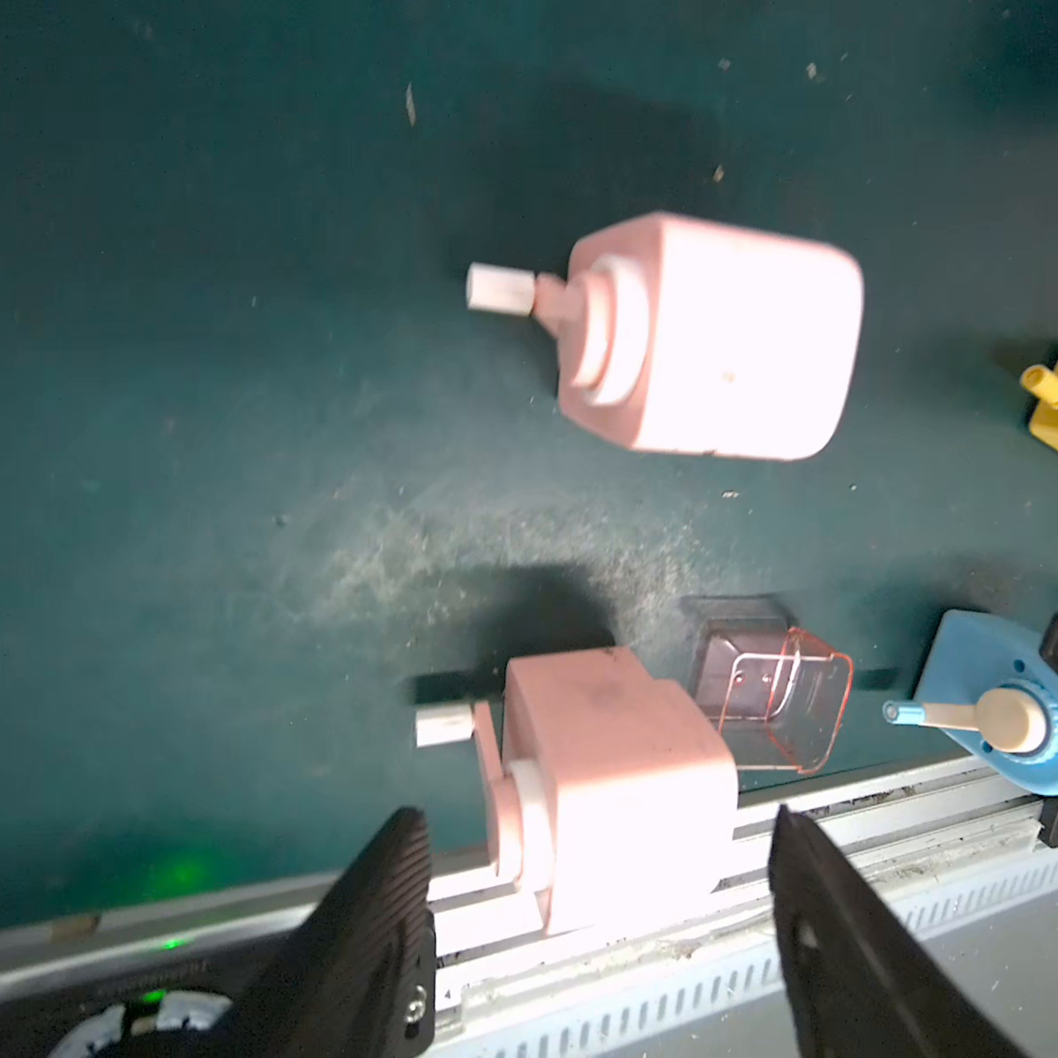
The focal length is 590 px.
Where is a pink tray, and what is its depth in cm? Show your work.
Location: (769, 698)
Edges: (766, 768), (778, 630)
Apparent size = √((778 - 766)² + (768 - 630)²) = 139 px
True size ≈ 7.1 cm
Distance = focal length × true size / apparent size = 590 × 7.1 / 139 = 30.1 cm
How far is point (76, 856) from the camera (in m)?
0.194
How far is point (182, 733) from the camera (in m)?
0.195
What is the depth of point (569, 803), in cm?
17.0
